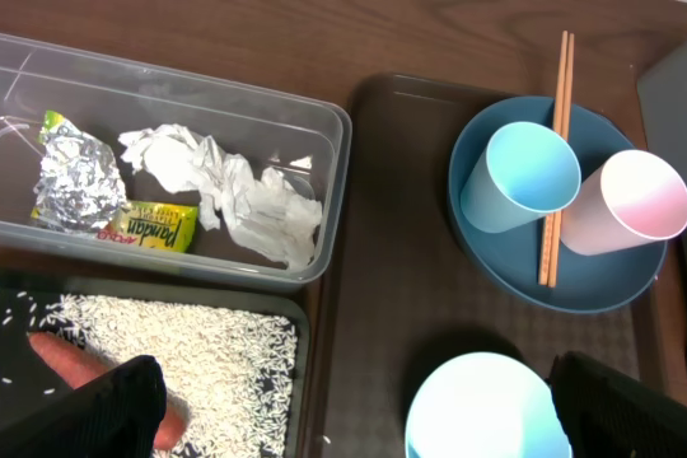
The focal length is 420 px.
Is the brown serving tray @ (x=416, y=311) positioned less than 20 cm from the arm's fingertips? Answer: No
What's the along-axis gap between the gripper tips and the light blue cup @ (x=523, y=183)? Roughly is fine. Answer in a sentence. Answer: The approach-axis offset between the TCP and the light blue cup @ (x=523, y=183) is 27 cm.
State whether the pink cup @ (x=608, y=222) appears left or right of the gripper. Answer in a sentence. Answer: Measured against the claw, the pink cup @ (x=608, y=222) lies right.
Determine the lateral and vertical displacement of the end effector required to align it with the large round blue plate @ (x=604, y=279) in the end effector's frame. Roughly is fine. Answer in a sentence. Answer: To center the large round blue plate @ (x=604, y=279) on the tool axis, the gripper moves 22 cm to the right and 13 cm down.
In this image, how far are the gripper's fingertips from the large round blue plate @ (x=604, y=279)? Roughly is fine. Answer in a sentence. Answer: The large round blue plate @ (x=604, y=279) sits 35 cm from the gripper's fingertips.
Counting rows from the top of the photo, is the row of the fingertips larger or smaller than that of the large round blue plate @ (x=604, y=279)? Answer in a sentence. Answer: The row number is larger for the fingertips.
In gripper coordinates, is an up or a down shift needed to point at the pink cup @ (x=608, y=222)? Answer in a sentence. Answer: For pointing at the pink cup @ (x=608, y=222), the required vertical shift in the gripper frame is down.
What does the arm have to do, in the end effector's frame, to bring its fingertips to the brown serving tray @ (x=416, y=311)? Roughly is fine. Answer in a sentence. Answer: The fingertips will meet the brown serving tray @ (x=416, y=311) after a gripper-frame move of 5 cm to the right, 15 cm down and 22 cm forward.
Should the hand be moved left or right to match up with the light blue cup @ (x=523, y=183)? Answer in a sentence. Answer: For alignment with the light blue cup @ (x=523, y=183), the direction of travel is right.
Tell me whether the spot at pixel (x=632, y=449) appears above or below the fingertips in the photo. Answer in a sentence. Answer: In the photo, the spot at pixel (x=632, y=449) is below the fingertips.
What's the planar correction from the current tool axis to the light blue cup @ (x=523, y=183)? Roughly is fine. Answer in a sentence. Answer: The in-plane displacement from the gripper axis to the light blue cup @ (x=523, y=183) amounts to 15 cm to the right and 5 cm down.
